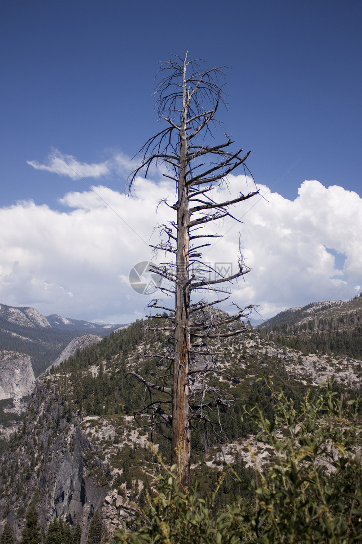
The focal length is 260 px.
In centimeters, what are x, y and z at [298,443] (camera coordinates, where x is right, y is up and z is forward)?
(117, -171, 258)

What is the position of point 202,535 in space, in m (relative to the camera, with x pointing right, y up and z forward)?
(0.15, -1.85, 1.80)

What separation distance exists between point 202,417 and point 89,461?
233 feet

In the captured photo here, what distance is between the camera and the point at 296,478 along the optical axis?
5.33 feet

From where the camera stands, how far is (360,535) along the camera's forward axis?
1.66m

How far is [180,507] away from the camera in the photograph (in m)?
2.11

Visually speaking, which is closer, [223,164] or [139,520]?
[139,520]

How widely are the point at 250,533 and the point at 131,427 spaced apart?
2931 inches

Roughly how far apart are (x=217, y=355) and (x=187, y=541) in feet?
12.1

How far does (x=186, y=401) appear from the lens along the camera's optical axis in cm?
511

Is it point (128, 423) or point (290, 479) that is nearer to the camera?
point (290, 479)

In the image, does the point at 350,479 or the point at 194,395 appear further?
the point at 194,395

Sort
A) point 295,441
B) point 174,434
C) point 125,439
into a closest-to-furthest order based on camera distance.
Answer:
1. point 295,441
2. point 174,434
3. point 125,439

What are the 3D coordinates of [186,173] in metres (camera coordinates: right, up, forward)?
(0.14, 2.42, 6.56)

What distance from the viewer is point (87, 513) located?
176 ft

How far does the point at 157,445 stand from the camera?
63.3 metres

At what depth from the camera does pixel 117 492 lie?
41.4 m

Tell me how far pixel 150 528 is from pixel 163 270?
4.44 m

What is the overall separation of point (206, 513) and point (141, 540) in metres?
0.53

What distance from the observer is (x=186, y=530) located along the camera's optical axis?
2046 millimetres

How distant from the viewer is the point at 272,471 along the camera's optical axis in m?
1.98

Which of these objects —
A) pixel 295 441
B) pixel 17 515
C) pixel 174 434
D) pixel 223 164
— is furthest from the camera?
pixel 17 515

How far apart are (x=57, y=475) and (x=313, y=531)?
101 meters
